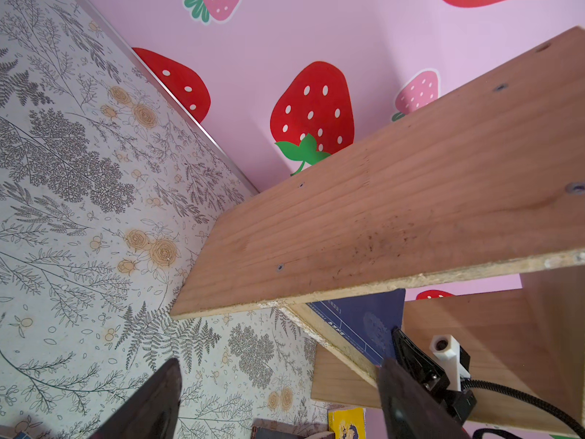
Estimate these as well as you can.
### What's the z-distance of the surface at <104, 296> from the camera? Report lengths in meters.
It's 0.295 m away.

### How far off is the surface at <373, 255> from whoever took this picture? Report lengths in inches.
The surface at <373, 255> sits about 7.6 in away.

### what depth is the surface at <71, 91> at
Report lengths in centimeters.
33.4 cm.

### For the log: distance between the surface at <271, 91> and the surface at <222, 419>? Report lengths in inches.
Straight line: 20.6 in.

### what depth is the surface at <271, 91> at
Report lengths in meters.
That's 0.459 m.

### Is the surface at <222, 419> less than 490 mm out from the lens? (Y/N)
Y.

